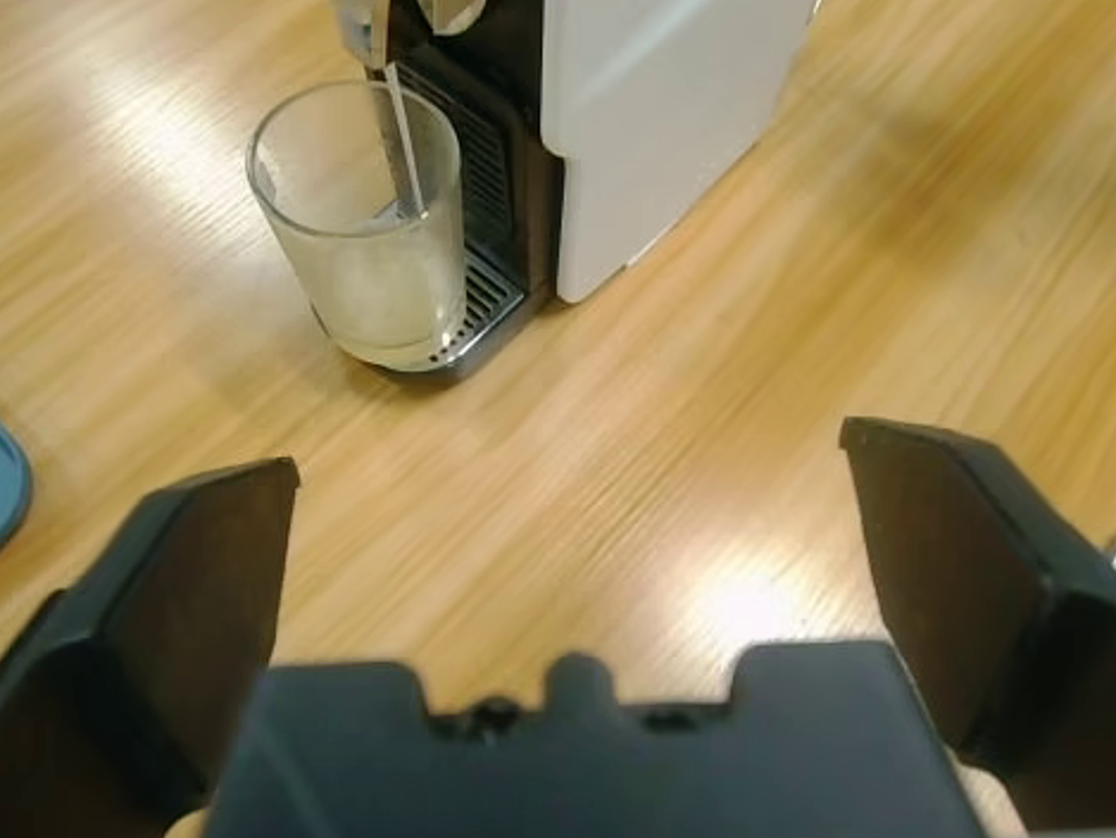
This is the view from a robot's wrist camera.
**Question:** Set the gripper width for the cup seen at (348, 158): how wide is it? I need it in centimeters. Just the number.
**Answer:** 6.4

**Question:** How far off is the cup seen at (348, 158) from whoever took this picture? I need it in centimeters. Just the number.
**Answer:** 28.5

